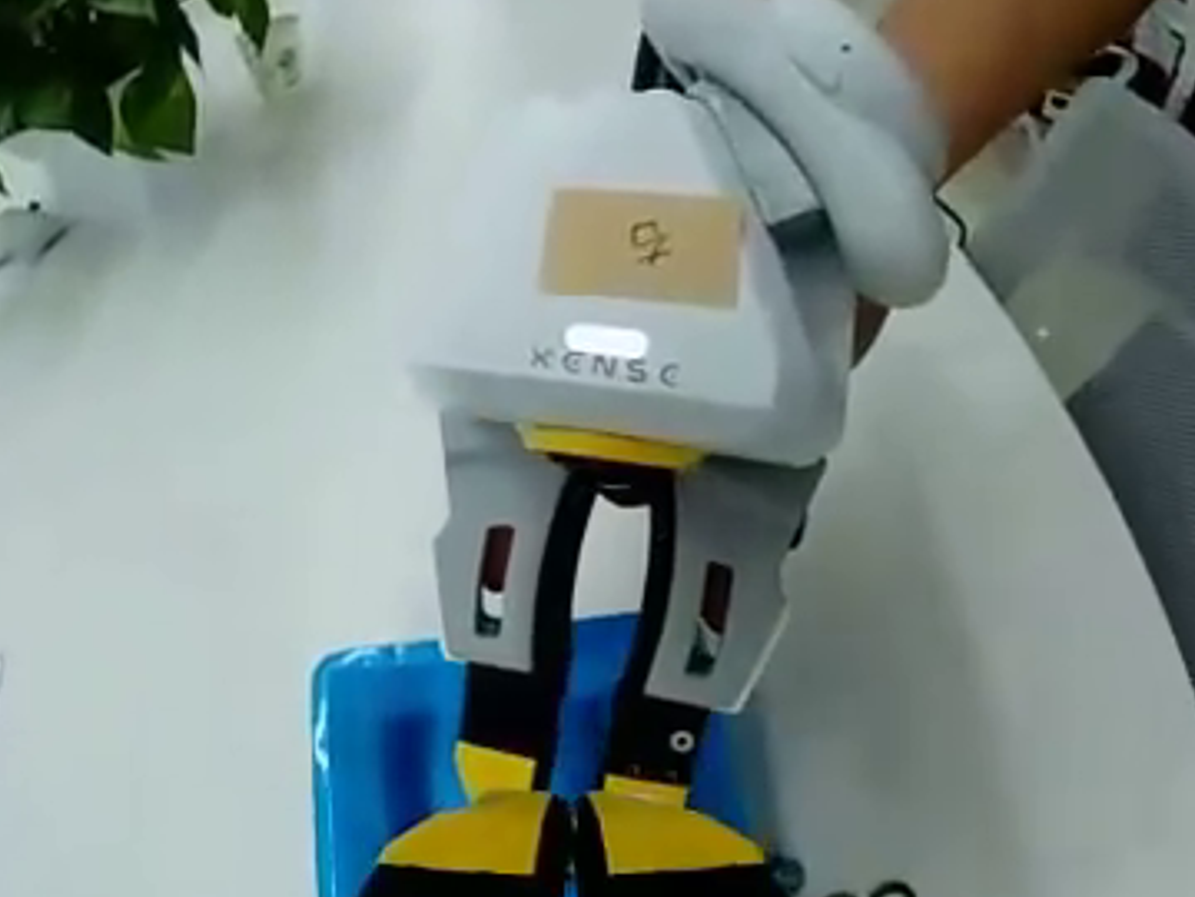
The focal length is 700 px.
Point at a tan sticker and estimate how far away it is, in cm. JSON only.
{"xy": [612, 244], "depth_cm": 8.7}
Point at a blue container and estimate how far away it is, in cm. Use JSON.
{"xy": [386, 699], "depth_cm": 22.5}
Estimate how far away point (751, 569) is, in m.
0.150
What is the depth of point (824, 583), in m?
0.269
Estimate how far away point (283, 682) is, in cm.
25.6
